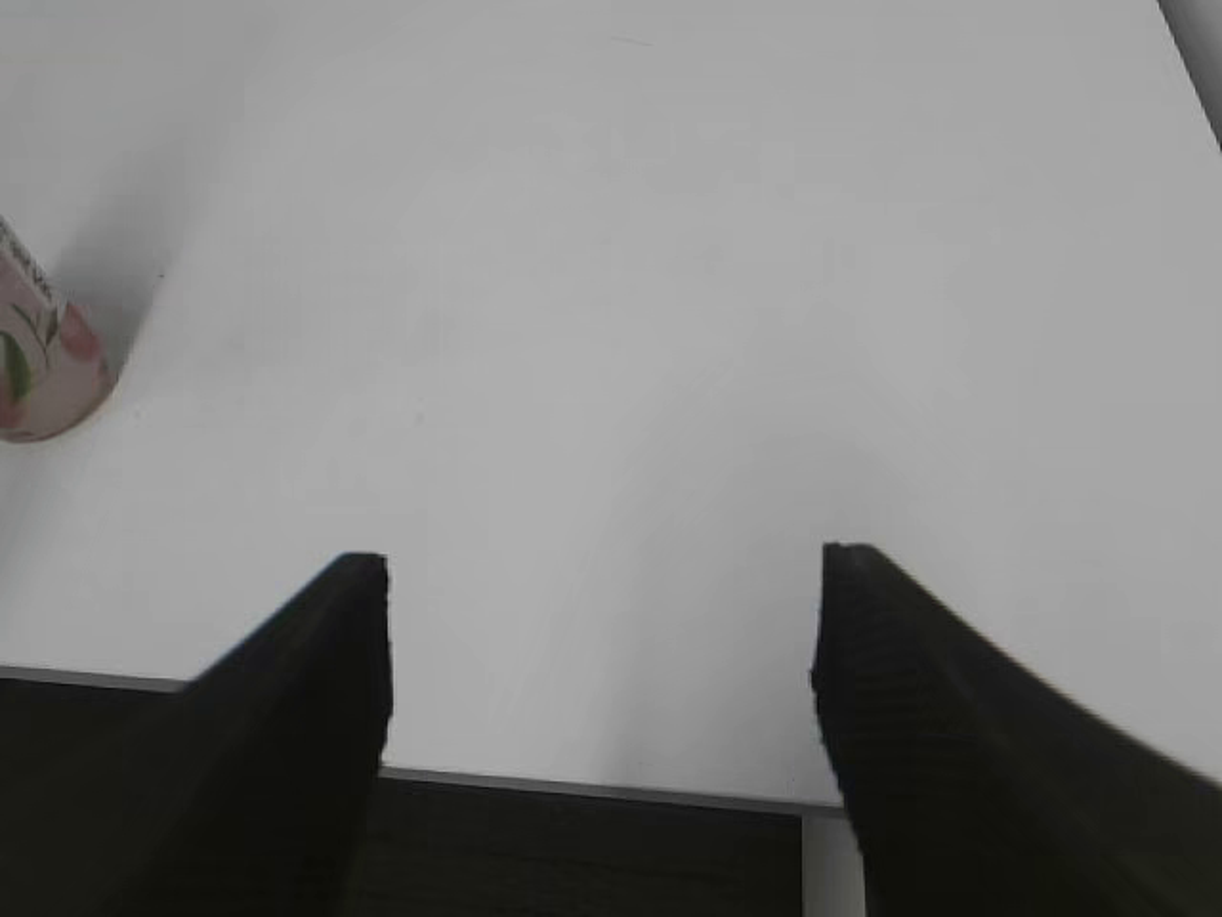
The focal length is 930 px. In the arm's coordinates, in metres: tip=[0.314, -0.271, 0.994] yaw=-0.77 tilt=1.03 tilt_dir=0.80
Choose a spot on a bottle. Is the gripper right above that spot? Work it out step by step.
Bottle: pixel (42, 352)
Going straight down, the gripper lands at: (596, 897)
Gap right in the image ≈ -0.230 m
Gap up in the image ≈ 0.205 m
Image right, in the arm's axes = (cos(yaw), sin(yaw)) = (cos(-0.77), sin(-0.77)) = (0.718, -0.696)
Image up, in the arm's axes = (-sin(yaw), cos(yaw)) = (0.696, 0.718)
Move = gap right · image right + gap up · image up = -0.230 · (0.718, -0.696) + 0.205 · (0.696, 0.718) = (-0.022, 0.307) m
Goal = tip + move = (0.314, -0.271) + (-0.022, 0.307) = (0.292, 0.036) m
Distance to move = √((-0.022)² + 0.307²) = 0.308 m
Lined up (within 0.02 m)? 0.308 ≥ 0.02, so no
